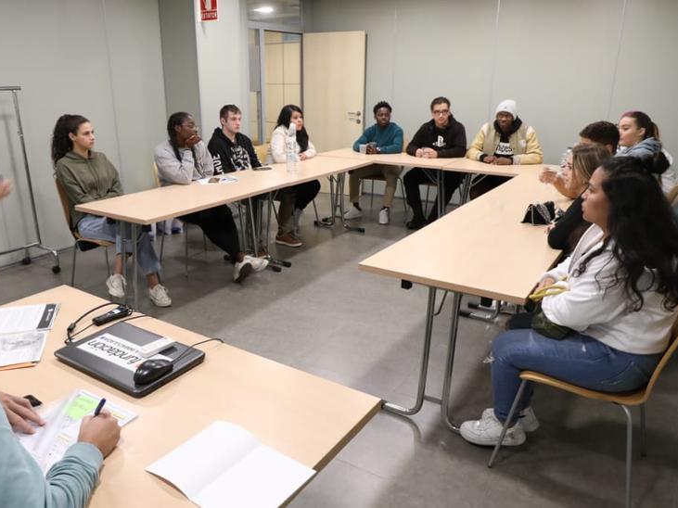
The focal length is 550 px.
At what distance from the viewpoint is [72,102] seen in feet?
15.1

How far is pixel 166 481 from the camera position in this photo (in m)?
1.04

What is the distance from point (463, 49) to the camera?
618 centimetres

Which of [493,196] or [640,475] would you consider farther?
[493,196]

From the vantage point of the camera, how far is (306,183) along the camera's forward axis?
5.34 metres

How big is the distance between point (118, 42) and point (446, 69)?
139 inches

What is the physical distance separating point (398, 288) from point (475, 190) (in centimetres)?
197

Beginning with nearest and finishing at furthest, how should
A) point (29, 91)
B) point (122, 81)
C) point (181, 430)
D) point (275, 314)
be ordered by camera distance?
1. point (181, 430)
2. point (275, 314)
3. point (29, 91)
4. point (122, 81)

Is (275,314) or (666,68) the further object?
(666,68)

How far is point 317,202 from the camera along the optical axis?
271 inches

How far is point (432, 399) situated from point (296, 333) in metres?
1.00

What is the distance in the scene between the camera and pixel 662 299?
1.85 meters

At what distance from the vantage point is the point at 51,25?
4.34 m

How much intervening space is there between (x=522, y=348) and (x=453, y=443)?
58cm

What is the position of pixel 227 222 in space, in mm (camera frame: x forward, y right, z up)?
(4224, -874, 249)

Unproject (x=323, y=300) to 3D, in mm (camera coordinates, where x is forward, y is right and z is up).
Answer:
(3856, -120, -327)

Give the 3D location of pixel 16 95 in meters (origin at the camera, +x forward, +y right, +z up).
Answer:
(4.10, -2.53, 1.24)

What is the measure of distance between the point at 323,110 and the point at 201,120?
7.12 feet

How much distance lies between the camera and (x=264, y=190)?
3.86 metres

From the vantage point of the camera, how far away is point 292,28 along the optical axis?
6.69 m

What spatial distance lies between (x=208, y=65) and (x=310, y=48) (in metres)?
2.00

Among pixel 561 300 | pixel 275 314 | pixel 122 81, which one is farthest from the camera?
pixel 122 81

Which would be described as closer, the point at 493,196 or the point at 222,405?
the point at 222,405
